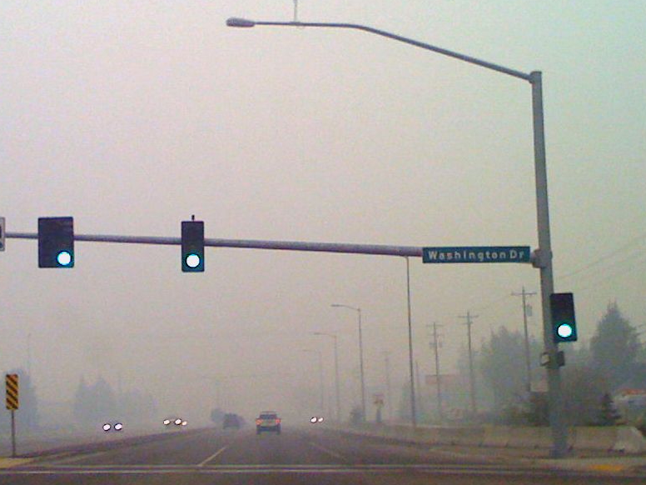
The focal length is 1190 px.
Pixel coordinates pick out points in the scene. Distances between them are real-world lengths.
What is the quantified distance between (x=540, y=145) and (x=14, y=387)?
16067 millimetres

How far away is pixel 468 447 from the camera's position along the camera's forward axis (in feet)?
170

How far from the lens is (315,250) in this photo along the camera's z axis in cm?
3004

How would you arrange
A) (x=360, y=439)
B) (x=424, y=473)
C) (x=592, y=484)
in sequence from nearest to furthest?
(x=592, y=484) < (x=424, y=473) < (x=360, y=439)

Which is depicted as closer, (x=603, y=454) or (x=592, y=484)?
(x=592, y=484)

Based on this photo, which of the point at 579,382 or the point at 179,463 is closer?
the point at 179,463

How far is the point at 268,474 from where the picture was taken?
84.0ft

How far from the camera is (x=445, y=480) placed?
23286mm

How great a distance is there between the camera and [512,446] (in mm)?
48983

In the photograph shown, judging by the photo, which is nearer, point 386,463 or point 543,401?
point 386,463

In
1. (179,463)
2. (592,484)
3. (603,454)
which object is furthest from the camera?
(603,454)

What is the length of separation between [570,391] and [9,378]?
43.6m

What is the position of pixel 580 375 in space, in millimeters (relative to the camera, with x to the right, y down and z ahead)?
(15608, 8052, 71821)

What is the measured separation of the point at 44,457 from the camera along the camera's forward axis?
116 feet

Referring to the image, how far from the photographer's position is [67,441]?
66698 millimetres

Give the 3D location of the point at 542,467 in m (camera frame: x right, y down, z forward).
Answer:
(5.32, 5.44, 28.64)

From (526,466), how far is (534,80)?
958 centimetres

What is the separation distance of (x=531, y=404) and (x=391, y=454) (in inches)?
956

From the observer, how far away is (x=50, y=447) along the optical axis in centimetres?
5028

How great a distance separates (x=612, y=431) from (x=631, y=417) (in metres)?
35.8

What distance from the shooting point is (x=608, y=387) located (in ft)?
255

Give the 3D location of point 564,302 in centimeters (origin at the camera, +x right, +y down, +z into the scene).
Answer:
(588, 148, 2898)

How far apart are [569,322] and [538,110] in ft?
17.6
